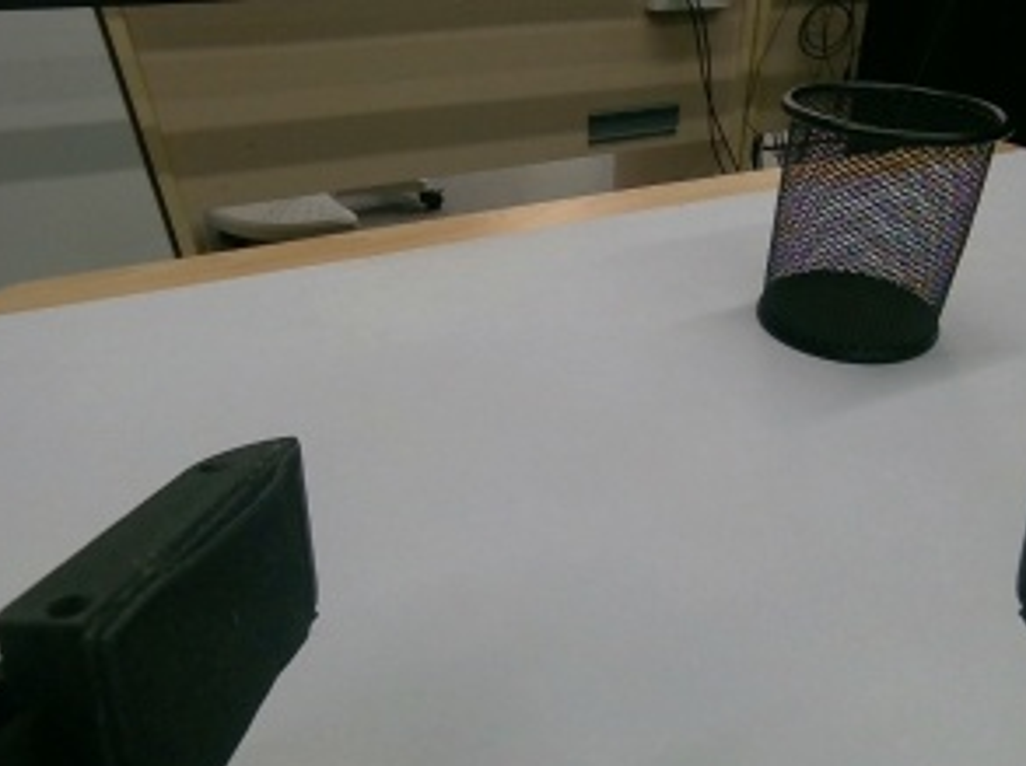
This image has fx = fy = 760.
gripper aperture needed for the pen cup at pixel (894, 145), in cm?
7.6 centimeters
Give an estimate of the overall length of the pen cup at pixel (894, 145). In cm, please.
12.5 centimeters
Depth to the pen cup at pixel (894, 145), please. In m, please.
0.279 meters
